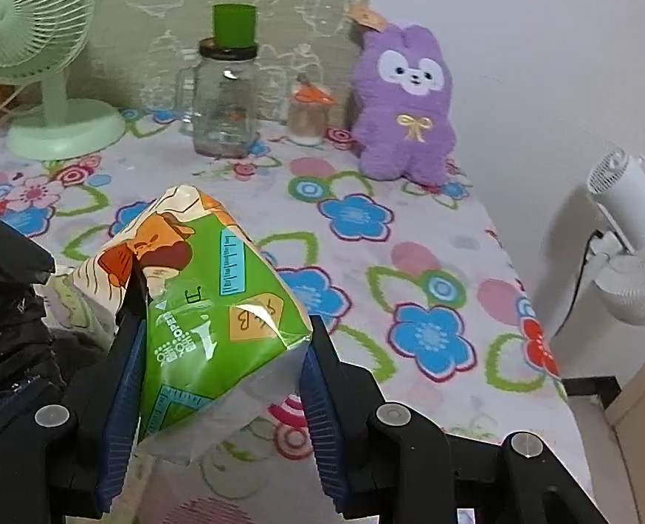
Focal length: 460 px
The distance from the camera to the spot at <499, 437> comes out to 0.308 m.
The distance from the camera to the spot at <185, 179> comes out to 0.496 m.
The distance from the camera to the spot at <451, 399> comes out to 0.330 m.
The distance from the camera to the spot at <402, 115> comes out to 0.539 m.
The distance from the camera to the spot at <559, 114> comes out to 0.681 m.
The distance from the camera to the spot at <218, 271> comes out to 0.117 m.
